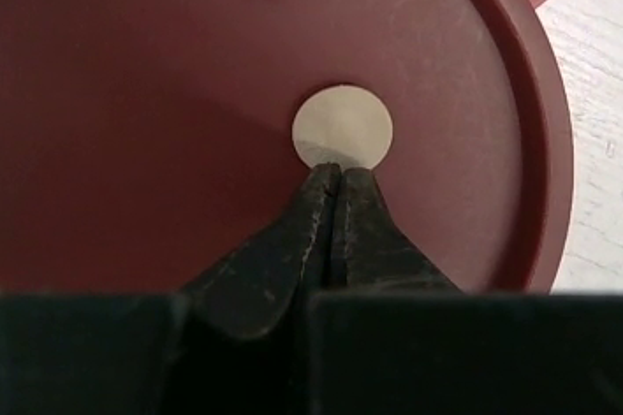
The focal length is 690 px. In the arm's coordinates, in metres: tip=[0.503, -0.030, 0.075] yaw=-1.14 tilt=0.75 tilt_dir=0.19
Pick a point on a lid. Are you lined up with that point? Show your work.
Lid: pixel (81, 71)
Where the gripper would land if lowered straight down: (306, 128)
Offset right in the image ≈ -0.050 m
Offset up in the image ≈ 0.025 m
Image right, in the arm's axes = (cos(yaw), sin(yaw)) = (cos(-1.14), sin(-1.14)) = (0.418, -0.909)
Image up, in the arm's axes = (-sin(yaw), cos(yaw)) = (0.909, 0.418)
Move = offset right × image right + offset up × image up = -0.050 × (0.418, -0.909) + 0.025 × (0.909, 0.418) = (0.002, 0.056) m
New position = tip + move = (0.503, -0.030) + (0.002, 0.056) = (0.505, 0.026) m
Distance to move = √(0.002² + 0.056²) = 0.056 m
Lined up (within 0.02 m)? 0.056 ≥ 0.02, so no
